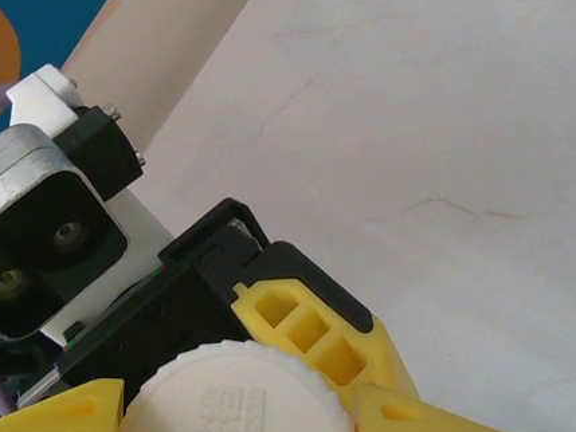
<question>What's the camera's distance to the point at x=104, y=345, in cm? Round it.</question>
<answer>about 15 centimeters</answer>
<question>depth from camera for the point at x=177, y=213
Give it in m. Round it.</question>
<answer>about 0.59 meters</answer>
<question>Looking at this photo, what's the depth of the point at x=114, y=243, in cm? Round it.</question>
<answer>about 14 centimeters</answer>
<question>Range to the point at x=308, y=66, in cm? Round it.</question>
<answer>about 58 centimeters</answer>
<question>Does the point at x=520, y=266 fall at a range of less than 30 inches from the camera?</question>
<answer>yes</answer>
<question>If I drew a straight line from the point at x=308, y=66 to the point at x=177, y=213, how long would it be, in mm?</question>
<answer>about 216 millimeters</answer>
